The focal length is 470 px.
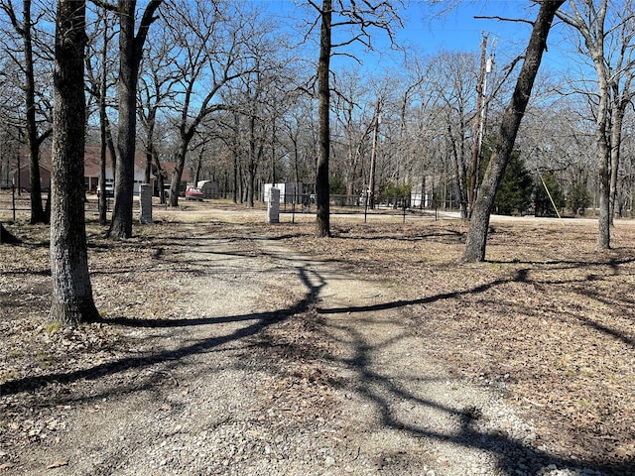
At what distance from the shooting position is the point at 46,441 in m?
3.04

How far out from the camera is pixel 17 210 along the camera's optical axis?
69.8ft

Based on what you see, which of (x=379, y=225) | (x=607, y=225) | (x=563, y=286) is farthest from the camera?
(x=379, y=225)

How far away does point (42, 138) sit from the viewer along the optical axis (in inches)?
605

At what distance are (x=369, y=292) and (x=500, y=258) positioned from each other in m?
4.82

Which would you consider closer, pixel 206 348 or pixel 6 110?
pixel 206 348

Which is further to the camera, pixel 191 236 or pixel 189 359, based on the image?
pixel 191 236

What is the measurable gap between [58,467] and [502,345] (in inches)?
166

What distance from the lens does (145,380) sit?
3.98 meters

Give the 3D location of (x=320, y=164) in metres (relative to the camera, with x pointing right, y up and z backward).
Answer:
(0.10, 2.13, -13.62)

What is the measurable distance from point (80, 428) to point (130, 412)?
1.12 feet

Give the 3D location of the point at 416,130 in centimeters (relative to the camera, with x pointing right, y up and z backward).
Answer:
(773, 843, -3706)

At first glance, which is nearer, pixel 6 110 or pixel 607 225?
pixel 607 225

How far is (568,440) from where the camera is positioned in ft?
10.4

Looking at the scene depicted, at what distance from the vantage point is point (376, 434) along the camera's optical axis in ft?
10.5

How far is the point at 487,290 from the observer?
7711mm

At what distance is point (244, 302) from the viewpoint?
6.46 m

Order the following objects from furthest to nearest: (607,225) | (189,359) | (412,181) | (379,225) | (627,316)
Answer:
(412,181)
(379,225)
(607,225)
(627,316)
(189,359)

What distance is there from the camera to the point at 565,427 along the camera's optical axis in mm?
3346

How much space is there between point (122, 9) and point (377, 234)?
1029 centimetres

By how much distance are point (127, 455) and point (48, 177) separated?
261ft

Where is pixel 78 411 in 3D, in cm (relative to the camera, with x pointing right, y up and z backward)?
(-173, -125, -342)

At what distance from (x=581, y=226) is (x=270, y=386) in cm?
2326
